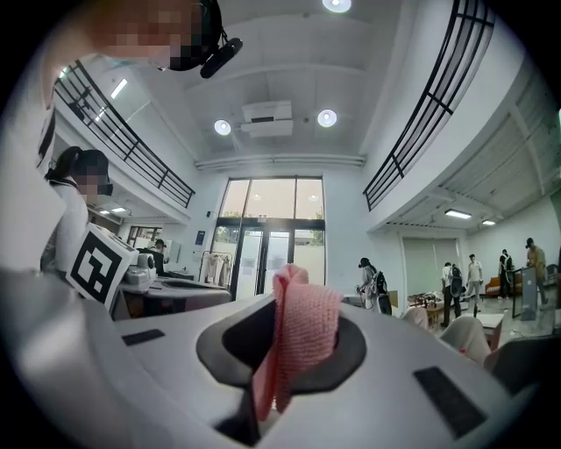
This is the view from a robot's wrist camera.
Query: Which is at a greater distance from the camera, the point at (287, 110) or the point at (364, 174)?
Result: Looks like the point at (364, 174).
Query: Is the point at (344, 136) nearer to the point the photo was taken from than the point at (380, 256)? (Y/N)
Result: N
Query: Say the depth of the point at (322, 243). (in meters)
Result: I'd estimate 3.7 metres.
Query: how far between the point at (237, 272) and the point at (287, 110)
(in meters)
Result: My estimate is 4.9 metres.
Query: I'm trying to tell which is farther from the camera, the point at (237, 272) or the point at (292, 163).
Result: The point at (292, 163) is further away.
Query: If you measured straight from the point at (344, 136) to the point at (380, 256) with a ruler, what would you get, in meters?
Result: Just about 4.1 metres.
